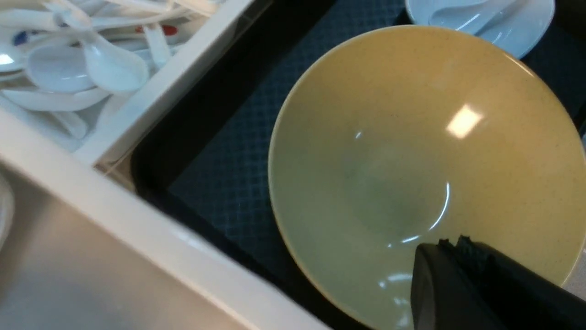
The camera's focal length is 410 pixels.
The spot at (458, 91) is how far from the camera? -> 34.6 cm.
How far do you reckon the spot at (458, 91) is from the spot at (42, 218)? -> 36.2 cm.
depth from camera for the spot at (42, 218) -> 34.6 cm.
